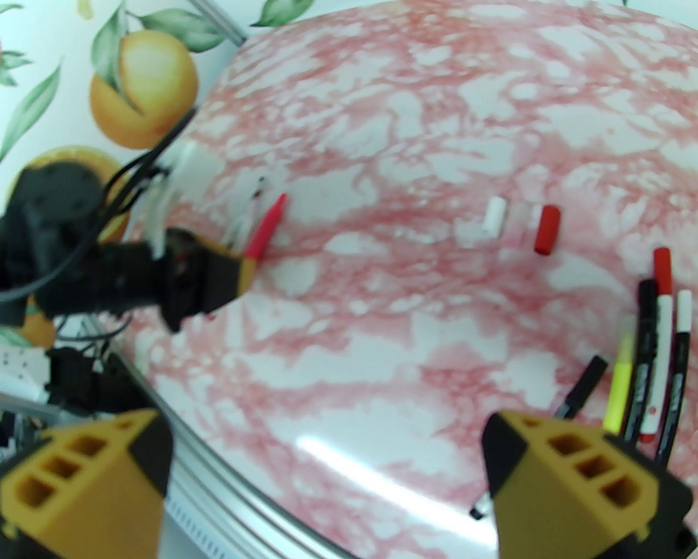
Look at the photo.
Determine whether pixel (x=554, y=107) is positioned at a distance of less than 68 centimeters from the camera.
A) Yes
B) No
A
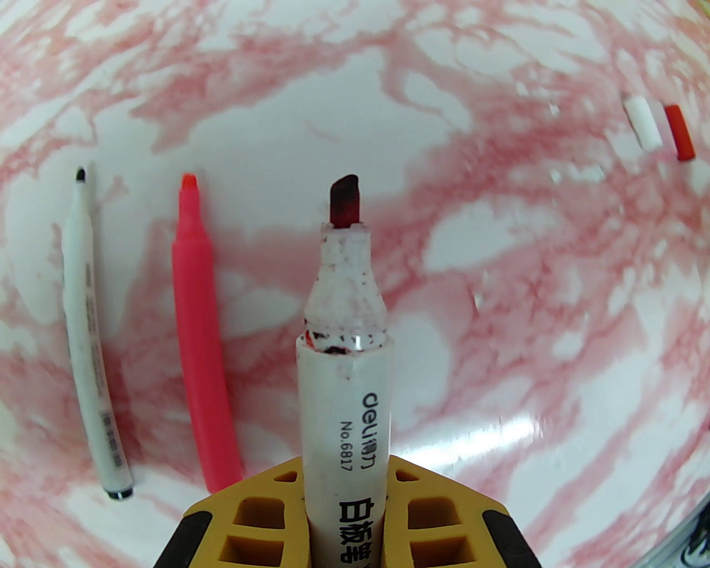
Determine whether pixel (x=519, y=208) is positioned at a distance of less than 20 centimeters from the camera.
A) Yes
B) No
A
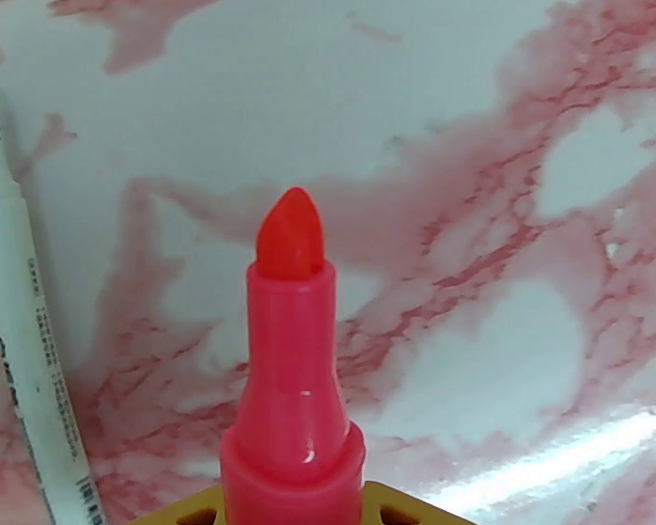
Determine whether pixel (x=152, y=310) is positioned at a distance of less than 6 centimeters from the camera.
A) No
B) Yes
A
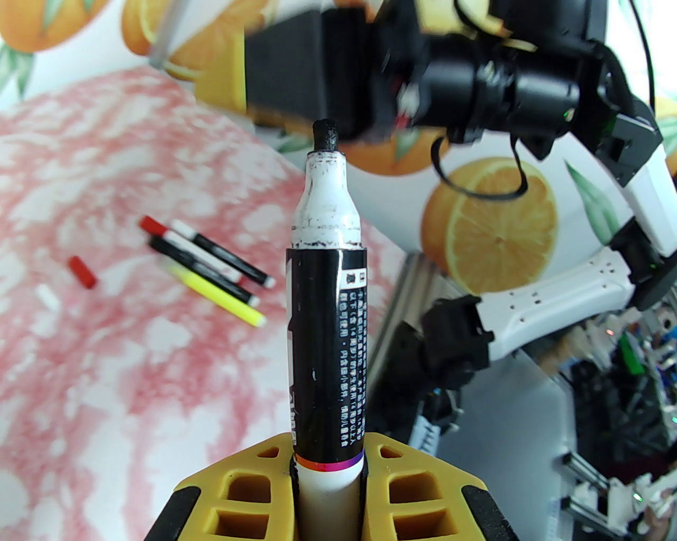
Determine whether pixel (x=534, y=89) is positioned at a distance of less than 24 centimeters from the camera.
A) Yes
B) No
A
